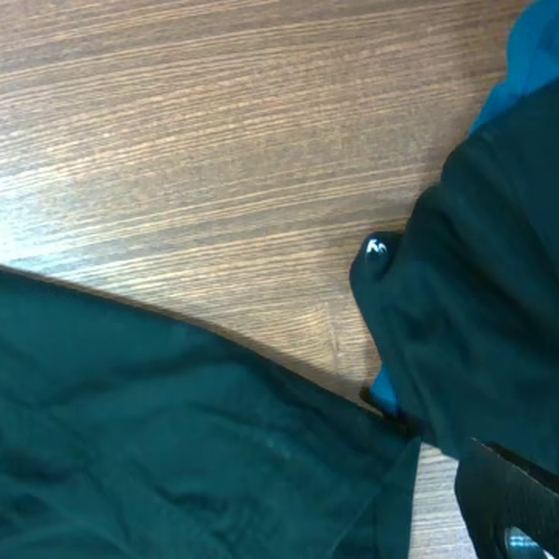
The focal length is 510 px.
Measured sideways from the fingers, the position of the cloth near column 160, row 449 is 4.0 centimetres to the left.
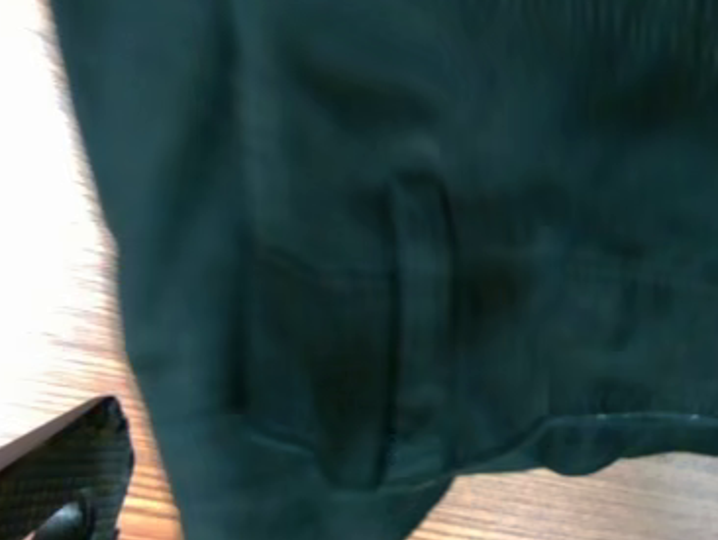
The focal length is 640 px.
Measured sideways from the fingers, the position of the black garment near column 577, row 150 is 3.3 centimetres to the right.
